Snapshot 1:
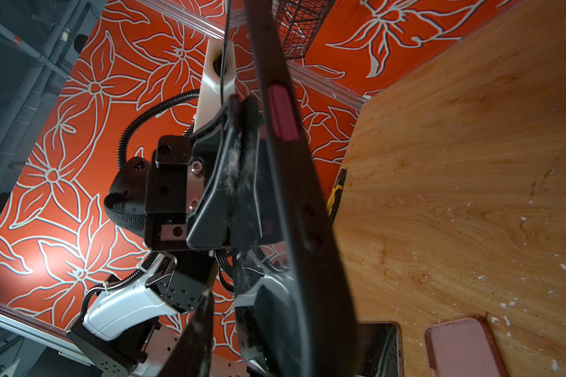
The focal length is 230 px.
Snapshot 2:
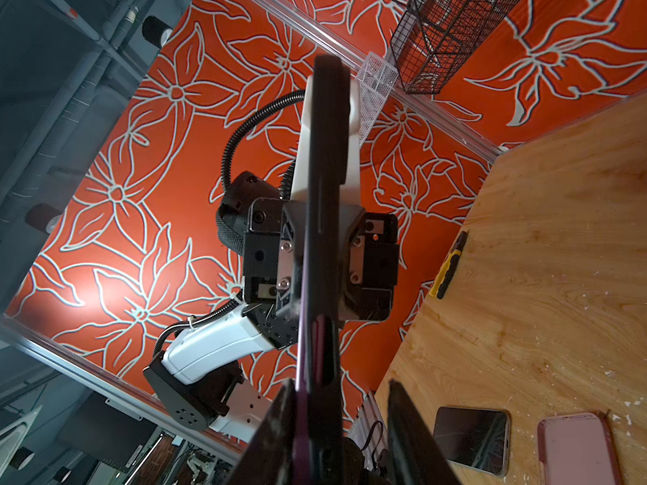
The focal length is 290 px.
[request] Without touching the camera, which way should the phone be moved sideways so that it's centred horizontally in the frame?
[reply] Left
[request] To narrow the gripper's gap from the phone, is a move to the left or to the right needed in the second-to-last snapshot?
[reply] Right
